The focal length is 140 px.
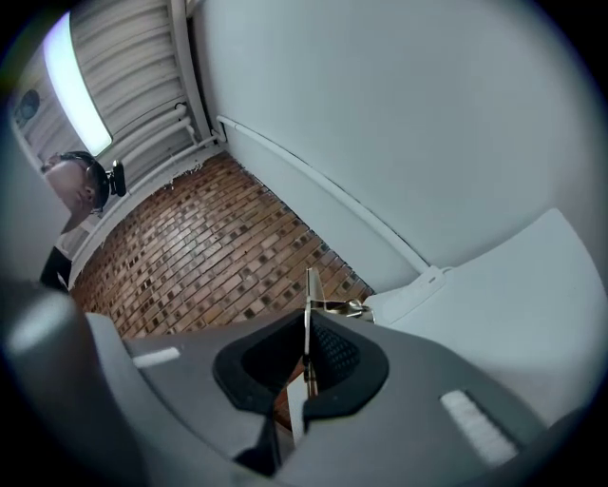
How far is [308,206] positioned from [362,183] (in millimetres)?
361

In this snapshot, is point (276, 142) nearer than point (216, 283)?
Yes

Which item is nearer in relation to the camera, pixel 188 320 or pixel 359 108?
pixel 359 108

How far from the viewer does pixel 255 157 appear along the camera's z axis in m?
0.825

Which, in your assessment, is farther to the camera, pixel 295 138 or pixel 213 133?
pixel 213 133

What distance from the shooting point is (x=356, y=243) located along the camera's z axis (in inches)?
24.01

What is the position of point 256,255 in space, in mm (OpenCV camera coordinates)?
(-287, 93, 764)

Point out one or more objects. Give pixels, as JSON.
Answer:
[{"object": "metal clip", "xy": [344, 307]}]

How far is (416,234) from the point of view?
368 millimetres

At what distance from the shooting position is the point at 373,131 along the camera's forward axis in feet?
0.943

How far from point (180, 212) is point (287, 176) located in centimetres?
83.1

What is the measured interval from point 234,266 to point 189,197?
70.0 centimetres

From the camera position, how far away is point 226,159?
3.622ft

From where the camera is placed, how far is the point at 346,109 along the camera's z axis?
294mm

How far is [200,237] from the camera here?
30.12 inches

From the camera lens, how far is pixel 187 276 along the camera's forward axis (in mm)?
656

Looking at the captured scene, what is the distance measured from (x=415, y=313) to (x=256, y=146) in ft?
3.418

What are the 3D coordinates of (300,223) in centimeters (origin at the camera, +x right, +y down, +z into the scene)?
(-4.5, -9.7, 88.6)
